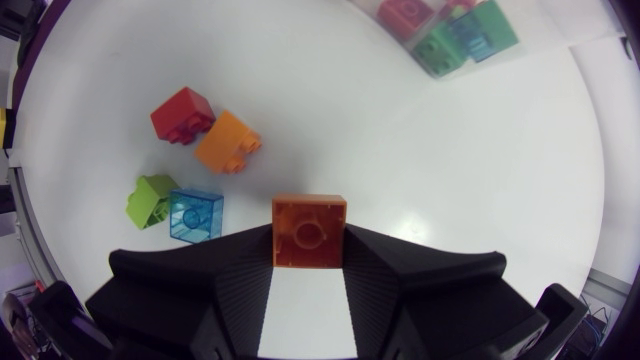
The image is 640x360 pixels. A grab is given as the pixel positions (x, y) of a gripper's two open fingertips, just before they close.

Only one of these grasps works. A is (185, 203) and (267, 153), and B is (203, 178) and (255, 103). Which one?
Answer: B

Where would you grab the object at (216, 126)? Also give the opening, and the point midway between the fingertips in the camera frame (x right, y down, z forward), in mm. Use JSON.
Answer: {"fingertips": [[212, 192], [260, 100]], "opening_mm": 68, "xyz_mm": [-48, -14, 139]}

